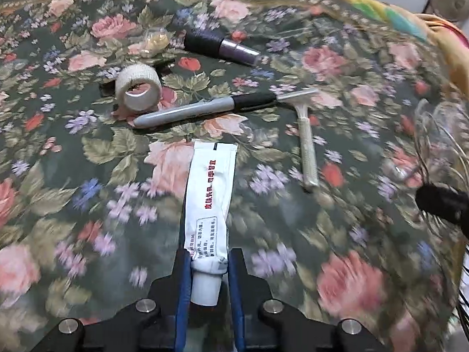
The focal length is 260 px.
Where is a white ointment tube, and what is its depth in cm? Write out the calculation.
Location: (210, 195)
Endpoints: (184, 222), (226, 225)
Size in the image = √((226 − 184)² + (225 − 222)²) = 42 px
True size ≈ 2.2 cm
Depth = focal length × true size ÷ size in the image = 260 × 2.2 ÷ 42 = 13.6 cm
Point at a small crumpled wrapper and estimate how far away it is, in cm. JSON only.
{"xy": [154, 41], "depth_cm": 25.3}
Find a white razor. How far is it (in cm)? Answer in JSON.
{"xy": [306, 141], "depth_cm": 19.1}
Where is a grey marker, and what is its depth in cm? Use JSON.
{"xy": [202, 110], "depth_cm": 19.5}
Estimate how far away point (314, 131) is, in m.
0.210
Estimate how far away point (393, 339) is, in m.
0.122
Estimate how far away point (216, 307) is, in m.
0.130
